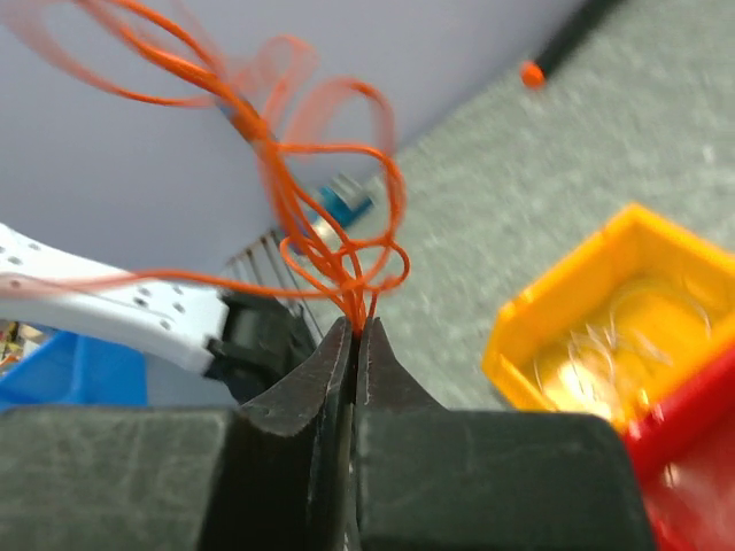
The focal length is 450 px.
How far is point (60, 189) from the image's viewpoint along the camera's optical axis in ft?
1.837

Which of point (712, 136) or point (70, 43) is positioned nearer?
point (712, 136)

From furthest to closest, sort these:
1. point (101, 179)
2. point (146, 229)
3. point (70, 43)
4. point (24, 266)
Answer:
point (146, 229), point (101, 179), point (70, 43), point (24, 266)

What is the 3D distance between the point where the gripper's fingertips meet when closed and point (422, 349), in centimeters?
33.0

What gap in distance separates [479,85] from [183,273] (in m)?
0.539

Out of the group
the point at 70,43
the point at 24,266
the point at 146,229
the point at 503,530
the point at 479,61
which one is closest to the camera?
the point at 503,530

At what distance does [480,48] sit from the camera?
0.677 meters

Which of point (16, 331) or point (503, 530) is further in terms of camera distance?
point (16, 331)

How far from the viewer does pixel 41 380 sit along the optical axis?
2.046ft

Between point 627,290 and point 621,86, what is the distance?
11.78 inches

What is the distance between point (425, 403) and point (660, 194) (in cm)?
46.6

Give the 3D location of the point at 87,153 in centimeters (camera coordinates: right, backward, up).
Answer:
(-35.5, -54.9, 14.7)

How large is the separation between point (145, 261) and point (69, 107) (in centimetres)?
22.7

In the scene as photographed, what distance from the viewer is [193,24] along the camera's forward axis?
1.700 feet

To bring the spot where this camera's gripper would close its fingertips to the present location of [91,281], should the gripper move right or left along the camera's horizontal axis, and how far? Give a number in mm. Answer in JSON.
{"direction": "left", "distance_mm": 221}

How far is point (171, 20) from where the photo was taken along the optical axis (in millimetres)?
508

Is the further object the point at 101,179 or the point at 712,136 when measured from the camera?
the point at 101,179

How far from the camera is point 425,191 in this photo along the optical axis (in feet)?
2.001

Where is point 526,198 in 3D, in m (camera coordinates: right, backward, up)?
(0.174, -0.521, 0.087)

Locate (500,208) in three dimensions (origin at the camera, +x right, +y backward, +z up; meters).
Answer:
(0.145, -0.530, 0.076)

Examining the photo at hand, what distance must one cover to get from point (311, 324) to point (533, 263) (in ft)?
0.901

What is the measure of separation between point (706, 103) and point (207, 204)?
62.8 centimetres

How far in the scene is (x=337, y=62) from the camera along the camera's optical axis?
1.987 feet

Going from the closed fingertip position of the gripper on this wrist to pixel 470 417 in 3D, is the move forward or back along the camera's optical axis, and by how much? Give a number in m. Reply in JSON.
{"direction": "back", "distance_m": 0.116}

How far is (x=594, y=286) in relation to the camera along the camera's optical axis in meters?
0.384

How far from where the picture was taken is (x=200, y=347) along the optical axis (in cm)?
37.5

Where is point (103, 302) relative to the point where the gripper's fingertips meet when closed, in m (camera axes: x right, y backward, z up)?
(-0.209, -0.202, -0.005)
